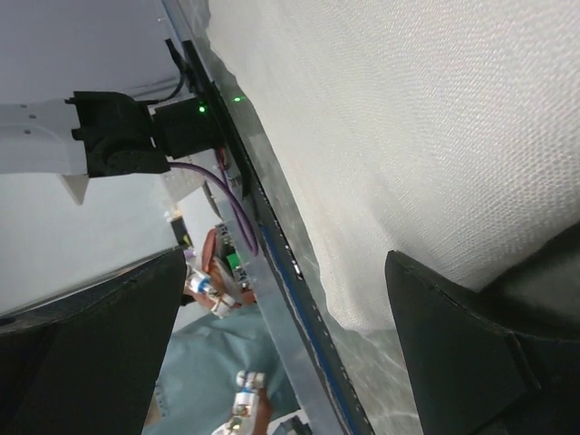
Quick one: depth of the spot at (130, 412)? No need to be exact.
10 cm
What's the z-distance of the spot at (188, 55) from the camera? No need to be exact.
42 cm
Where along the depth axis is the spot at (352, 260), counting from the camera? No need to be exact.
19 cm
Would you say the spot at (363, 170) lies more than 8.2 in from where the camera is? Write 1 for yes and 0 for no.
0
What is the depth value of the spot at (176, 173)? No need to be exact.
97 cm
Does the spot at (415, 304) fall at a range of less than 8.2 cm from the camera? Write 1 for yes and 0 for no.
0
